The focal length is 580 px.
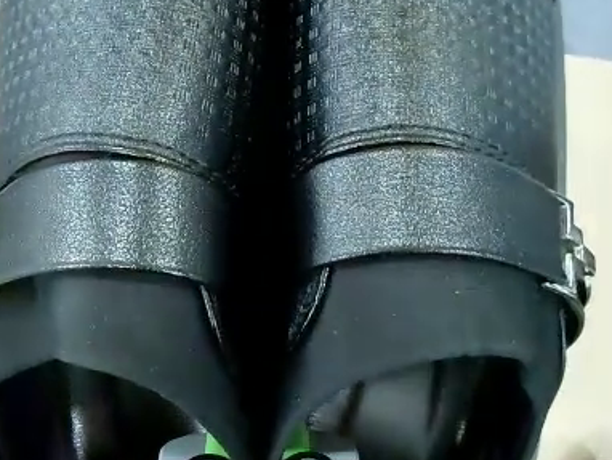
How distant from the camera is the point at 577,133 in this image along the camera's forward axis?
309 millimetres

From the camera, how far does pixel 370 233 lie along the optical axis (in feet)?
0.352

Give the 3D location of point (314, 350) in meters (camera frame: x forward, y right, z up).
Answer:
(0.107, 0.002, -0.022)

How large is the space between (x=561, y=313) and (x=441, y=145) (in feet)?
0.156

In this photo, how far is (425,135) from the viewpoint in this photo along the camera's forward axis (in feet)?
0.368

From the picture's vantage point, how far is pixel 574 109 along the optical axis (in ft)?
1.021

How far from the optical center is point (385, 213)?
108 millimetres

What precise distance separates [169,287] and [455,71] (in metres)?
0.072

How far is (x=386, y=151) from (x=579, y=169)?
0.788ft

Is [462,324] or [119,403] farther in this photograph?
[119,403]

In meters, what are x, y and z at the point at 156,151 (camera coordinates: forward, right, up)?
(0.108, -0.029, 0.015)

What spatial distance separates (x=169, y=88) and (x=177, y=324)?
4.6 centimetres

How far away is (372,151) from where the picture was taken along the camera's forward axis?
0.368 feet

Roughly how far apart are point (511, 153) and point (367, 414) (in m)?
0.072

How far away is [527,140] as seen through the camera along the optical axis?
0.393 ft

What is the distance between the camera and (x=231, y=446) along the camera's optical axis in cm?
10.9

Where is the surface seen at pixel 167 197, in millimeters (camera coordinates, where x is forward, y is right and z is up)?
(107, -26, 6)

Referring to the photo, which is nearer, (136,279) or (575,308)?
(136,279)

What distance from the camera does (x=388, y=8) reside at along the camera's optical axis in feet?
0.384

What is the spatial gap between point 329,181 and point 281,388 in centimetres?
4.2

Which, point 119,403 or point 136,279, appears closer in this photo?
point 136,279
